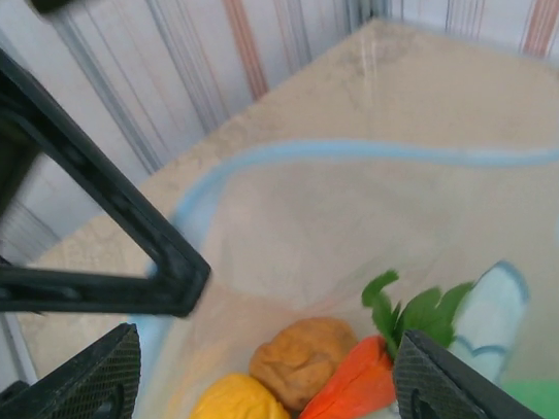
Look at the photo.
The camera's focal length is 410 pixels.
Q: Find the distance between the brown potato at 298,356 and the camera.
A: About 30.6cm
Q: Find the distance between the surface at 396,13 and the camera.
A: About 72.1cm
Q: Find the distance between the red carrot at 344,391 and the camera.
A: About 26.7cm
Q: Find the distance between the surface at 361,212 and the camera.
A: About 45.3cm
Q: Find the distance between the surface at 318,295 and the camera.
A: About 40.0cm
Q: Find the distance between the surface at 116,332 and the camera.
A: About 8.6cm
